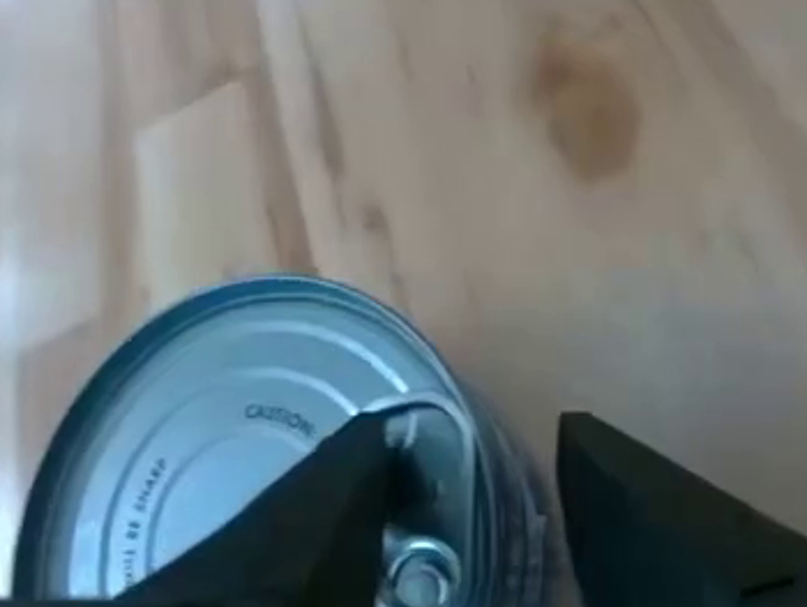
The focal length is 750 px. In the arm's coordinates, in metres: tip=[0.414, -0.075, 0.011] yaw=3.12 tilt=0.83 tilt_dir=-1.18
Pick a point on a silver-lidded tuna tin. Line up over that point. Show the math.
Silver-lidded tuna tin: pixel (277, 351)
Where the gripper would land: (482, 452)
Gap right in the image: about -0.025 m
Gap up in the image: about 0.014 m
Image right, in the arm's axes = (cos(yaw), sin(yaw)) = (cos(3.12), sin(3.12)) = (-1.000, 0.022)
Image up, in the arm's axes = (-sin(yaw), cos(yaw)) = (-0.022, -1.000)
Move = gap right * image right + gap up * image up = -0.025 * (-1.000, 0.022) + 0.014 * (-0.022, -1.000) = (0.025, -0.015) m
Target = tip + move = (0.414, -0.075) + (0.025, -0.015) = (0.439, -0.090) m
Distance to move = sqrt(0.025^2 + (-0.015)^2) = 0.029 m
Lined up before moving (within 0.02 m)? 0.029 >= 0.02, so no
